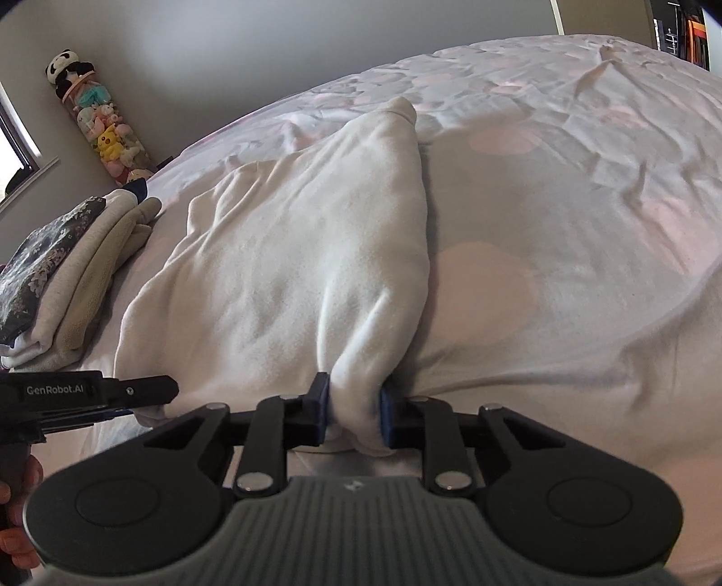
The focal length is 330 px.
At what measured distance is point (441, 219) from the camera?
8.77 inches

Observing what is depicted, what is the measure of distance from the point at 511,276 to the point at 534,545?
15.5cm

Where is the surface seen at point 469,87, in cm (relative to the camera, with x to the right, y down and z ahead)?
(17.0, -32.3, 40.9)

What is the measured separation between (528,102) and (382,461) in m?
0.407

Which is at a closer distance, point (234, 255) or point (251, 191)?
point (234, 255)

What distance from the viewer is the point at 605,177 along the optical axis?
19.1cm

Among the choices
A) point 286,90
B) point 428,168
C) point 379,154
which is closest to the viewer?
point 379,154

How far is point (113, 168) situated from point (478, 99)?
2.074 meters

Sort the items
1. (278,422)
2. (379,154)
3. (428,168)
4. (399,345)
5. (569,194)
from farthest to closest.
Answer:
(428,168), (379,154), (569,194), (399,345), (278,422)

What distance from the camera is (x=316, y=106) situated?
0.612 metres

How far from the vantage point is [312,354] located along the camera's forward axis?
158 mm

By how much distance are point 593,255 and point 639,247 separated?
1.36 inches

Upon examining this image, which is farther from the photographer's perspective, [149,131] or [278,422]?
[149,131]

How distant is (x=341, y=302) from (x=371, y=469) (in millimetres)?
76

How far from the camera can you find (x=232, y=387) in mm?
162

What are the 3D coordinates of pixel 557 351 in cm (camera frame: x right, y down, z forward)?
(9.2, 2.2, 13.4)

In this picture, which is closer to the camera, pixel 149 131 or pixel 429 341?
pixel 429 341

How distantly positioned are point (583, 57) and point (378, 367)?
2.323 ft

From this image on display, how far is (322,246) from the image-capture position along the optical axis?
17.9cm

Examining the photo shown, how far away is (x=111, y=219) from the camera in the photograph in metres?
0.406

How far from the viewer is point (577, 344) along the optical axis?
0.433ft

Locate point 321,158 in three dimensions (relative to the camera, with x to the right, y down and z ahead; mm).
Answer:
(-29, -123, 267)

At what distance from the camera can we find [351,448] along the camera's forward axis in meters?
0.128
